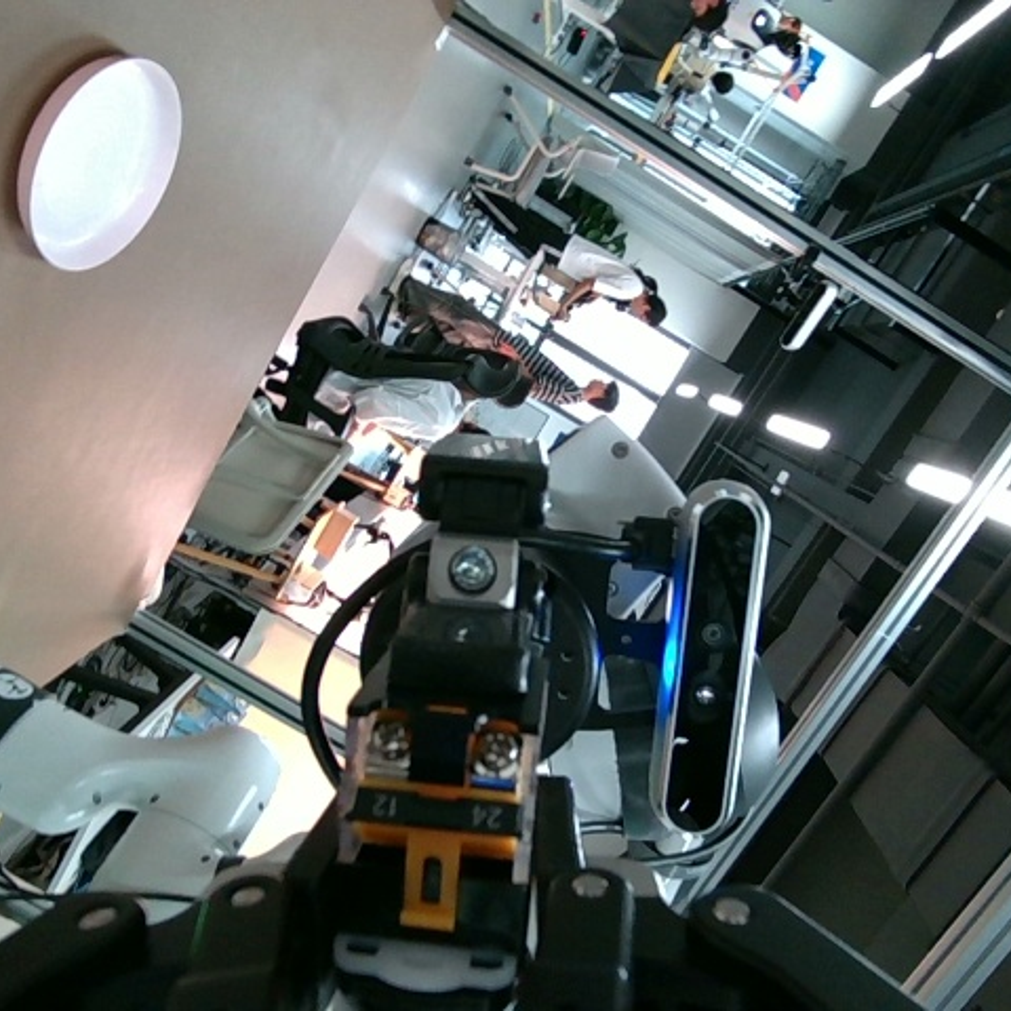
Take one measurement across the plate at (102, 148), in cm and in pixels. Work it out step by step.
Physical span: about 18.2 cm
Edges: (58, 265), (136, 58)
Span in pixels = sqrt((136 - 58)^2 + (265 - 58)^2) = 221 px
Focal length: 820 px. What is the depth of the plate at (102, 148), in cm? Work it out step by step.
Distance from the camera = focal length * physical span / span in pixels = 820 * 18.2 / 221 = 67.5 cm
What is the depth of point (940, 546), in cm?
127.3
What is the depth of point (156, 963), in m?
0.108
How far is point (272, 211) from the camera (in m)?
1.089
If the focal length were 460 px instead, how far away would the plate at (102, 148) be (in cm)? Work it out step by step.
Distance from the camera = focal length * physical span / span in pixels = 460 * 18.2 / 221 = 37.9 cm
